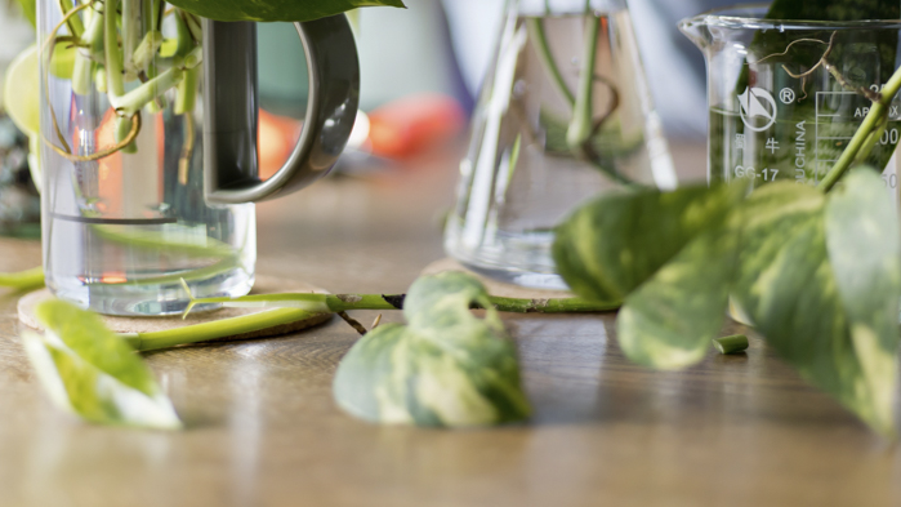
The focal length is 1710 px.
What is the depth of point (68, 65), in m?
0.532
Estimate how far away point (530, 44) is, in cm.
60.5
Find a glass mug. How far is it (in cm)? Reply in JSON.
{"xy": [161, 134], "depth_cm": 53.1}
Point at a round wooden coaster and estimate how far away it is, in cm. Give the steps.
Position in the image: (195, 315)
Edge pixels: (18, 319), (328, 315)
Span in the image = sqrt((328 - 18)^2 + (319 - 315)^2) = 310 px
Real span ≈ 9.7 cm
Depth = focal length * real span / span in the image = 1710 * 9.7 / 310 = 53.5 cm
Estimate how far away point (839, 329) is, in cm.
42.1
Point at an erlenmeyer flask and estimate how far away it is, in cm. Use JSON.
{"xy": [556, 90], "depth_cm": 60.1}
